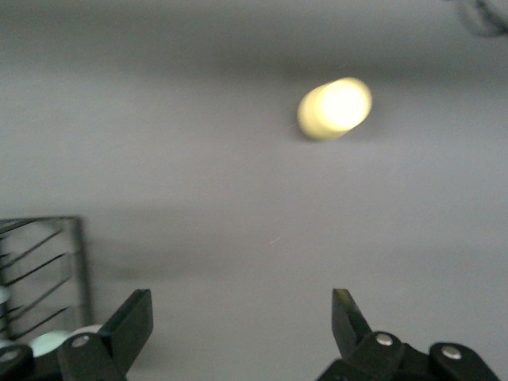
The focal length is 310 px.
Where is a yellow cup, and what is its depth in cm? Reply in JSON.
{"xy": [334, 107], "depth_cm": 35.0}
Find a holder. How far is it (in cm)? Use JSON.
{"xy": [43, 270], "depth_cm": 47.1}
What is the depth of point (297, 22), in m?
0.419
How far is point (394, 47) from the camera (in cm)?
42.5
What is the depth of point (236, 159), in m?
0.447
